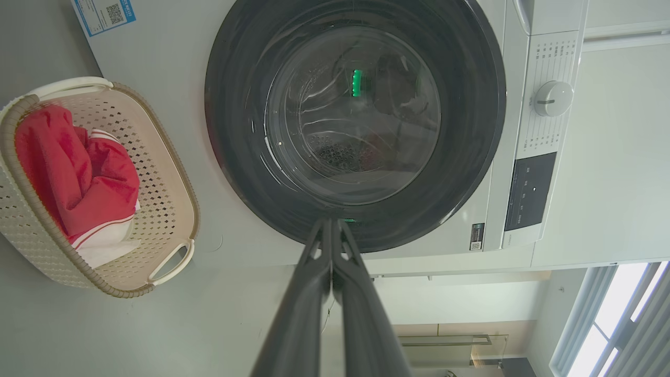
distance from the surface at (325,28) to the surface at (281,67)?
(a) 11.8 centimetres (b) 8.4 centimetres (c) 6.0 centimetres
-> (b)
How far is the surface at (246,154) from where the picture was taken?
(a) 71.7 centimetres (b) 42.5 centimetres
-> (b)
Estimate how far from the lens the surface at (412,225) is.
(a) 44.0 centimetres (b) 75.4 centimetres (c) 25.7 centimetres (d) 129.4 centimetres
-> (a)
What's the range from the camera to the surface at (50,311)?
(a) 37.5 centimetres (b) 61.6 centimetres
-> (a)
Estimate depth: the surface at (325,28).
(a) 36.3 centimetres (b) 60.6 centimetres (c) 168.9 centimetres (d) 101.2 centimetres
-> (a)
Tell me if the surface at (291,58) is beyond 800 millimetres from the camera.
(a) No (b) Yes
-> (a)
